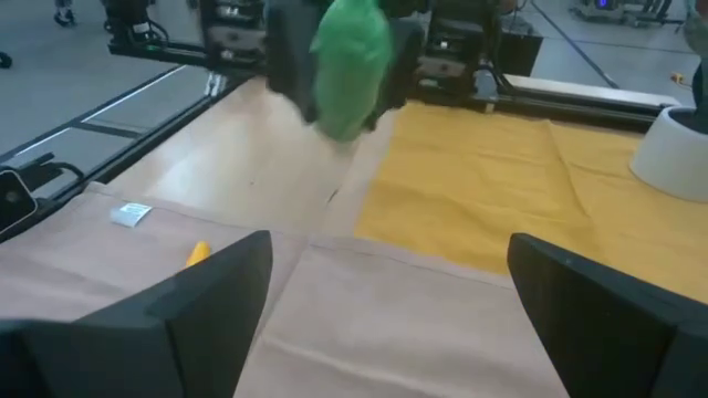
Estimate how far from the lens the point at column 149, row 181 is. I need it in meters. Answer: 0.373 meters
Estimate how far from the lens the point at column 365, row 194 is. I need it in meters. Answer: 0.378 meters
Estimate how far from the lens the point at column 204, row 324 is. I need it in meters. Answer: 0.075 meters
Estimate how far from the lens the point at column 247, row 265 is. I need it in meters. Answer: 0.095 meters
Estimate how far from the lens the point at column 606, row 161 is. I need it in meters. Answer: 0.456 meters
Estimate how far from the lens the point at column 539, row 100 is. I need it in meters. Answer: 0.572 meters
